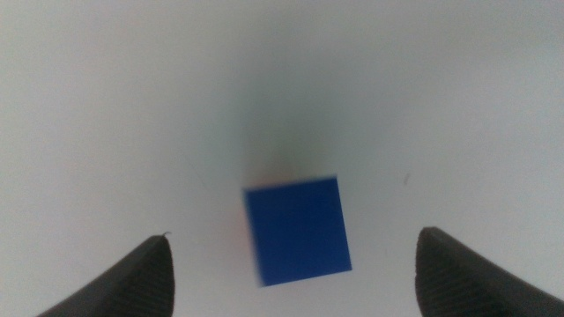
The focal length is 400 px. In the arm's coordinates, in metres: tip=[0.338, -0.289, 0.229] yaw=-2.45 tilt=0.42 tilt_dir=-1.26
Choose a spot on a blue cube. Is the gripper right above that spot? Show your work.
Blue cube: pixel (298, 228)
Spot straight below the gripper: (248, 203)
Error right in the picture ≈ 0.019 m
Error up in the picture ≈ -0.005 m
Picture right, in the arm's axes = (cos(yaw), sin(yaw)) = (cos(-2.45), sin(-2.45)) = (-0.770, -0.638)
Picture up, in the arm's axes = (-sin(yaw), cos(yaw)) = (0.638, -0.770)
Move = error right × picture right + error up × picture up = 0.019 × (-0.770, -0.638) + (-0.005) × (0.638, -0.770) = (-0.018, -0.008) m
Goal = tip + move = (0.338, -0.289) + (-0.018, -0.008) = (0.320, -0.297) m
Distance to move = √((-0.018)² + (-0.008)²) = 0.01970 m
Lined up (within 0.02 m)? 0.01970 < 0.02, so yes
